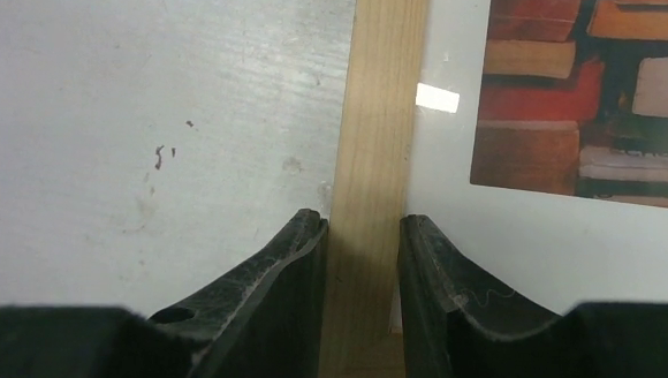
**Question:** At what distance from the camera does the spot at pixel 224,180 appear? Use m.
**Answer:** 0.178 meters

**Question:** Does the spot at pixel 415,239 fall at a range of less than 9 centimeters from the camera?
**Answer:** no

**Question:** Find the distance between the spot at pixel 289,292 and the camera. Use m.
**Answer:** 0.091 meters

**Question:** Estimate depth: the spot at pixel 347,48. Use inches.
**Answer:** 6.8 inches

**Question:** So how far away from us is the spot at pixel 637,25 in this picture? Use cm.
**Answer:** 15.3 centimeters

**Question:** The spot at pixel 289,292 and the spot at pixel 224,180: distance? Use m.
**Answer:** 0.095 meters

